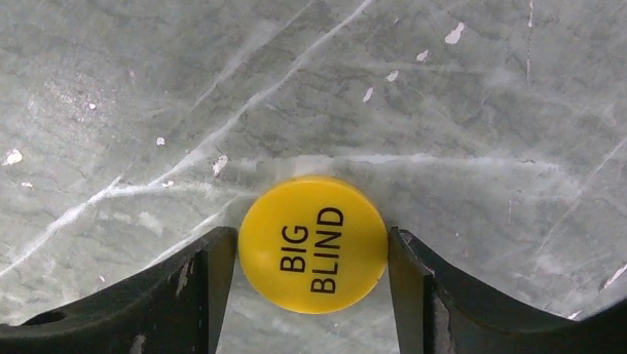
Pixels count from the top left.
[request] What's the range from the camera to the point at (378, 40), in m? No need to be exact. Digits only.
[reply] 0.13
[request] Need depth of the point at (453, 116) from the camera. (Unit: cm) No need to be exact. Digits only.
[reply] 14
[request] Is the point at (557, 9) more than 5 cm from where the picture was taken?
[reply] Yes.
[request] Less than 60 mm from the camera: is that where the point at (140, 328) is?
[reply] No.
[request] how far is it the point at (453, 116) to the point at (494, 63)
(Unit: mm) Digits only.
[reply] 19
